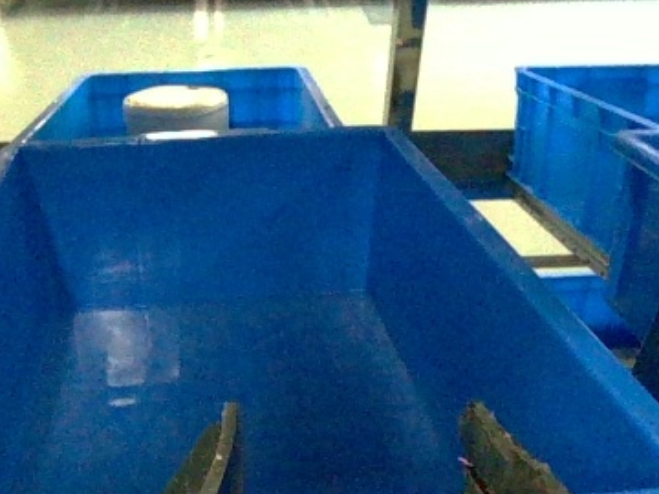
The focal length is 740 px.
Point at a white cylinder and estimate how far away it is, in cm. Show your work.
Position in the image: (163, 108)
Endpoints: (123, 111), (227, 106)
Apparent size = sqrt((227 - 123)**2 + (111 - 106)**2) = 104 px
True size ~ 13.8 cm
Distance = focal length * true size / apparent size = 740 * 13.8 / 104 = 98.2 cm
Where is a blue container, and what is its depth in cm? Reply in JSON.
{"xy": [171, 279], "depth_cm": 72.5}
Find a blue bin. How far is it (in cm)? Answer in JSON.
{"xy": [573, 108], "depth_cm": 91.5}
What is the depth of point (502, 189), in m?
1.163
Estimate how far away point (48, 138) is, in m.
0.800
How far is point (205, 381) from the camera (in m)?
0.641
